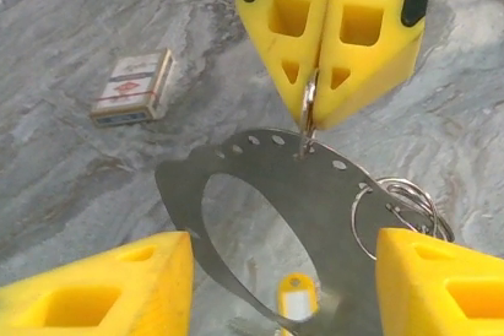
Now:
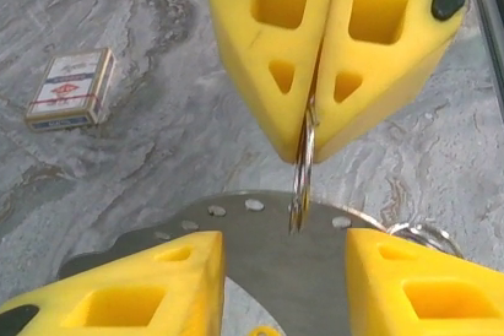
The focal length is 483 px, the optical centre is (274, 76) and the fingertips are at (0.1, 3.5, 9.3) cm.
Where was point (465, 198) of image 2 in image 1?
out of view
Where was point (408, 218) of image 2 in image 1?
[463, 214]
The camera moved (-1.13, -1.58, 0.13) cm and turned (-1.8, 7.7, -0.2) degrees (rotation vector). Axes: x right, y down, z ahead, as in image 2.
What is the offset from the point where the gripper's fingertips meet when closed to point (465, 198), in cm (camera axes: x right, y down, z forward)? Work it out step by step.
In image 1: out of view, so can't triangulate
Estimated depth ~ 31.8 cm
Right of the camera = (x - centre x) * depth / focal length = (465 - 274) * 31.8 / 483 = 12.6 cm
Down from the camera = (y - centre y) * depth / focal length = (198 - 76) * 31.8 / 483 = 8.0 cm
From the fingertips = (right, down, depth) - fingertips = (12.6, 8.0, 31.8) - (0.1, 3.5, 9.3) = (12.5, 4.5, 22.5) cm
Between the fingers? no
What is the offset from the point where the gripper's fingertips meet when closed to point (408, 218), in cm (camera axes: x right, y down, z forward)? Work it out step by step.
In image 1: (463, 214)
Lens distortion: small
With the camera's turn undone = (463, 214) rotated by (1.8, -7.7, 0.2) degrees = (390, 193)
Parallax in y = 193 - 218 = -25 px
Pixels from centre = 193 - 76 = 117 px
Depth = (focal length * move down - pixels from centre * move ahead) / parallax = (483 * (-1.58) - 117 * 0.13) / (-25) = (-763.14 - 15.21) / (-25) = -778.35 / (-25) = 31.1 cm
Right of the camera = (x - centre x) * depth / focal length = (408 - 274) * 31.1 / 483 = 8.6 cm
Down from the camera = (y - centre y) * depth / focal length = (218 - 76) * 31.1 / 483 = 9.1 cm
From the fingertips = (right, down, depth) - fingertips = (8.6, 9.1, 31.1) - (0.1, 3.5, 9.3) = (8.5, 5.6, 21.8) cm
Between the fingers? no
